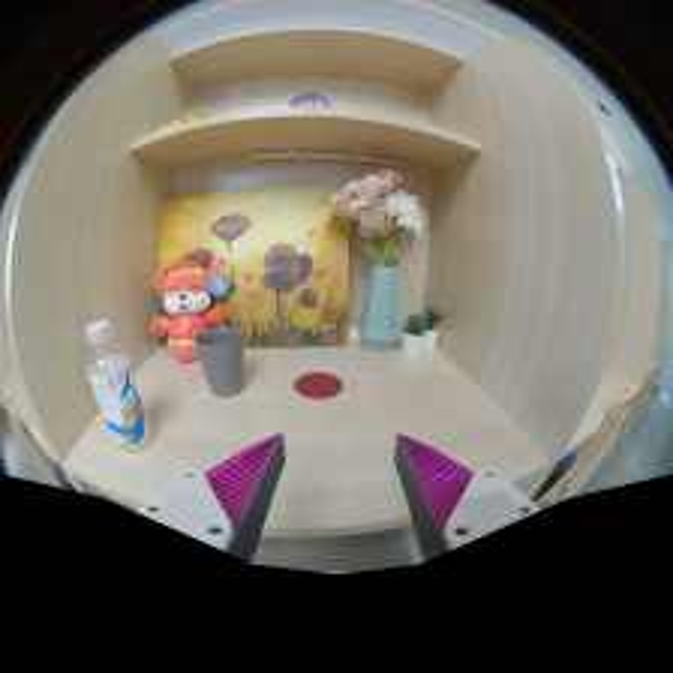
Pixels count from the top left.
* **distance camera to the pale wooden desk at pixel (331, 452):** 32 cm
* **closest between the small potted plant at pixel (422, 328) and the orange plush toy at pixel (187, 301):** the orange plush toy
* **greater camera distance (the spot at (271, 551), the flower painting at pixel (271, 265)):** the spot at (271, 551)
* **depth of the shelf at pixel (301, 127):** 40 cm
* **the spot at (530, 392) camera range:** 33 cm
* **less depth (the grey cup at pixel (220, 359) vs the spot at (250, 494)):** the spot at (250, 494)
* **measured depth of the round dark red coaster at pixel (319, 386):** 48 cm
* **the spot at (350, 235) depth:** 66 cm
